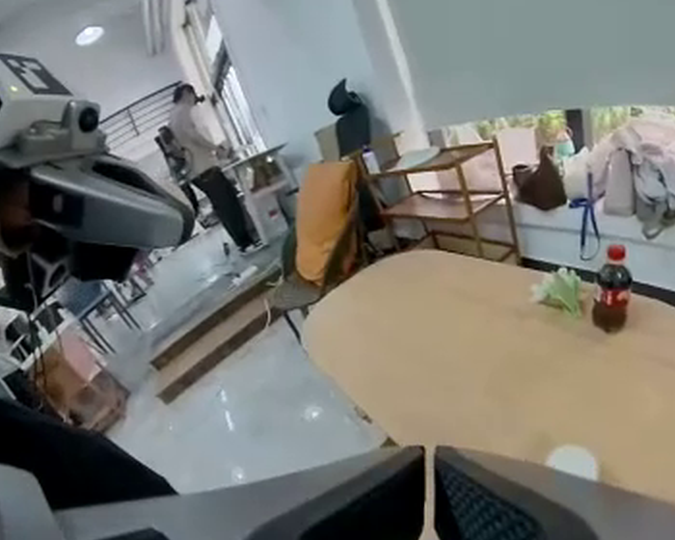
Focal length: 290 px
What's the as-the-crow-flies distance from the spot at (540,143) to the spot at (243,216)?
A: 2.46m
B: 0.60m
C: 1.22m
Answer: A: 2.46m
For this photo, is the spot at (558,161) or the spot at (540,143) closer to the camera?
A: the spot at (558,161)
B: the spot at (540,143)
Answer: A: the spot at (558,161)
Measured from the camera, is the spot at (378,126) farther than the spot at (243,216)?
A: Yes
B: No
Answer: B: No
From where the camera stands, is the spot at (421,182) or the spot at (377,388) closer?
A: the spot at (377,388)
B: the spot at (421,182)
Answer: A: the spot at (377,388)
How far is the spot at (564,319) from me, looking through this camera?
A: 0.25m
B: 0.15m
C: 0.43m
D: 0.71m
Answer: C: 0.43m
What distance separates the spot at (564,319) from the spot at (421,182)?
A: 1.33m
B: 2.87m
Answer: A: 1.33m
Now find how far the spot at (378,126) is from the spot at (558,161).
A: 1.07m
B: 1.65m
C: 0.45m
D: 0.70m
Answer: A: 1.07m
